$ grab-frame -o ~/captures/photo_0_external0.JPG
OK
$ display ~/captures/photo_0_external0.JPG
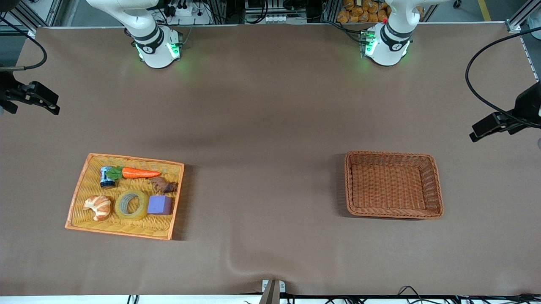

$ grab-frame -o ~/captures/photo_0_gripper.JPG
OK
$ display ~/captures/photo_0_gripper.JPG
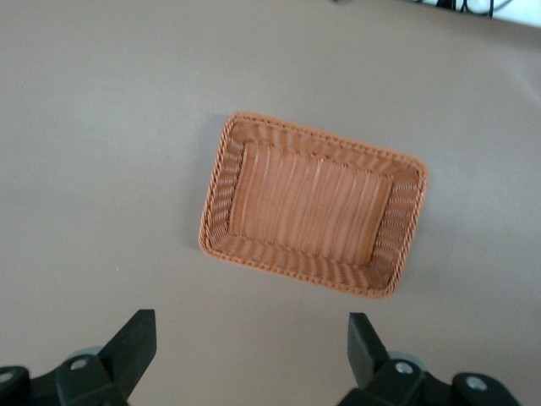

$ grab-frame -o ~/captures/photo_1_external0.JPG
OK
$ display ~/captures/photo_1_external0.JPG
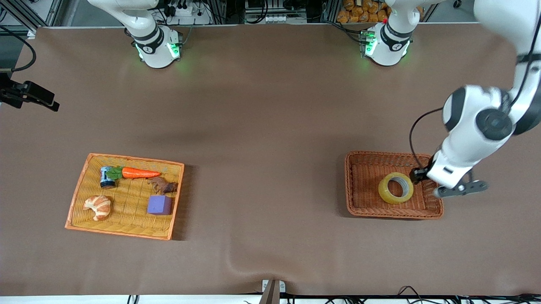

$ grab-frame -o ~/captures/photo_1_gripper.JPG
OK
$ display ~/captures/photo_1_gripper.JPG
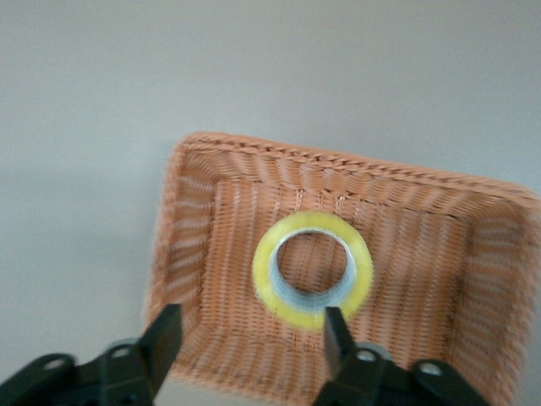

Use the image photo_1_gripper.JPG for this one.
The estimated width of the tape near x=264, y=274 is 11.1 centimetres.
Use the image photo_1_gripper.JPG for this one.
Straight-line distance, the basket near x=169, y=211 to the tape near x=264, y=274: 11.0 centimetres.
